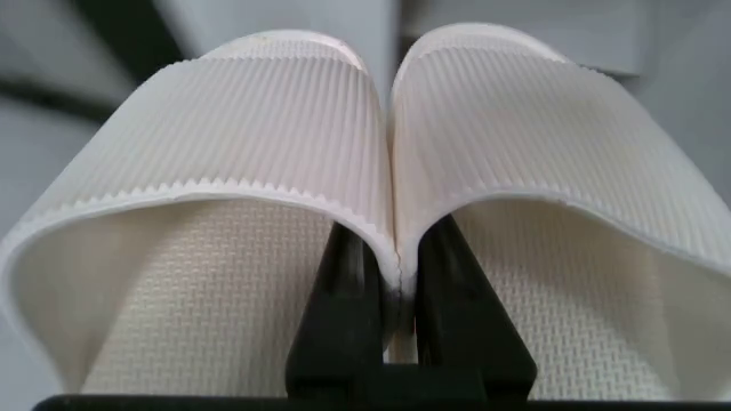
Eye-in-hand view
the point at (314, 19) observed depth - 363 millimetres.
